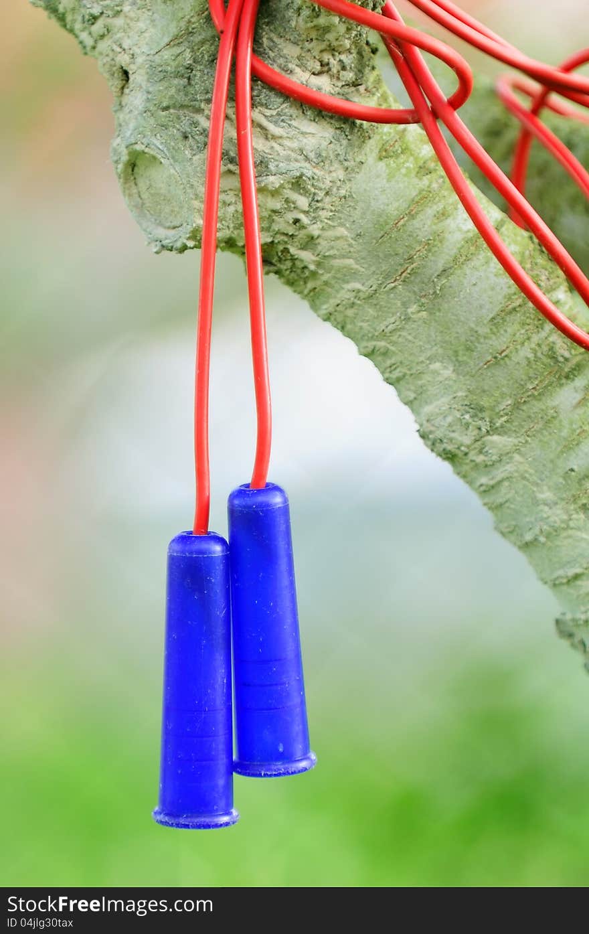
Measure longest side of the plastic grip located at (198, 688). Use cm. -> 11.3 cm
